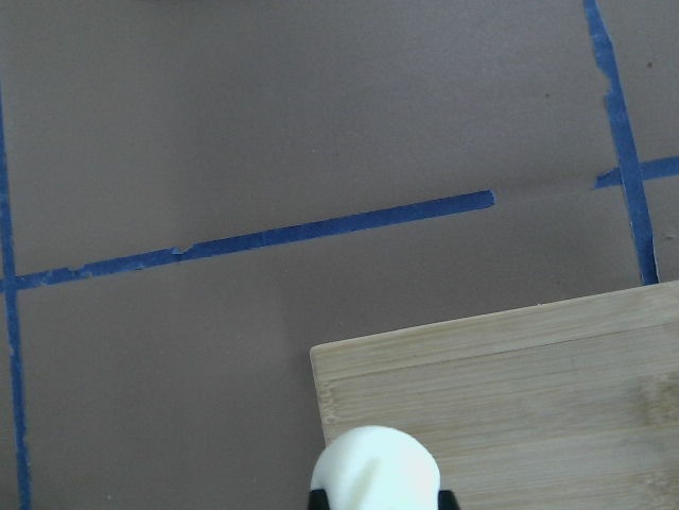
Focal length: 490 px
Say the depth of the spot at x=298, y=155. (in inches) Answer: 12 inches, roughly.
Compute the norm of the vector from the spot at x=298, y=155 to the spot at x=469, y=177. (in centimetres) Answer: Somewhere around 10 centimetres.
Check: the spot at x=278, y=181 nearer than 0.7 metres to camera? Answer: yes
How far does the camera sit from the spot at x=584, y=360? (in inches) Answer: About 10 inches.
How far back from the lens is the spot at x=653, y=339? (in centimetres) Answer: 24 centimetres or so.
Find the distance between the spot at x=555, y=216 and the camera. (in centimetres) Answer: The depth is 27 centimetres.
